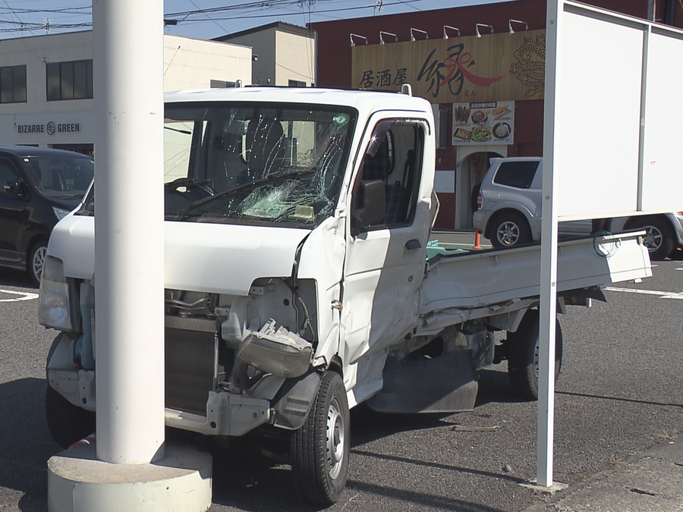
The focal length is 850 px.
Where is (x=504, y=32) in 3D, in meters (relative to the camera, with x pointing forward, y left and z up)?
(27.29, -5.15, 7.09)

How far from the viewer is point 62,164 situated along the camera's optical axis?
12.7 m

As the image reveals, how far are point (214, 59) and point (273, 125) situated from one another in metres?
42.7

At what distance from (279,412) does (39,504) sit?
4.58ft

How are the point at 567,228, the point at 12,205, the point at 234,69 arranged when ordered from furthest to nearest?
the point at 234,69, the point at 567,228, the point at 12,205

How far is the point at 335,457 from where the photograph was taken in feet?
14.8

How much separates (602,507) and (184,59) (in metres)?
42.9

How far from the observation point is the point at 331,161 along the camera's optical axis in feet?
16.1

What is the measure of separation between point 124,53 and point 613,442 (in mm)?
4055

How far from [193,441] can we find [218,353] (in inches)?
27.7

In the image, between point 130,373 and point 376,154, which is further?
point 376,154

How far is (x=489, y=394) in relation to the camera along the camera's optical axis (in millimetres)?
7114

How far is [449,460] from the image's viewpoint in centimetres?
539

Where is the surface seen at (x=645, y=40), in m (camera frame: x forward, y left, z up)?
(5.71, -2.00, 1.42)

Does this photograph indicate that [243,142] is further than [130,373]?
Yes

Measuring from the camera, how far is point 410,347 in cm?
588

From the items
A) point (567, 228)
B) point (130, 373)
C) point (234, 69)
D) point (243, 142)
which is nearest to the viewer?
point (130, 373)

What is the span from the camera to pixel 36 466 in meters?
4.95

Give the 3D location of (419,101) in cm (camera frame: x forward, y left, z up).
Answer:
(598, -54, 108)

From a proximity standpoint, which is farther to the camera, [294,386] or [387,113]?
[387,113]

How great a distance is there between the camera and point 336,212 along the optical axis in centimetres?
462

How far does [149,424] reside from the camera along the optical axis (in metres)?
4.26

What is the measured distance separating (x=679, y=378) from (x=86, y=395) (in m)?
5.38
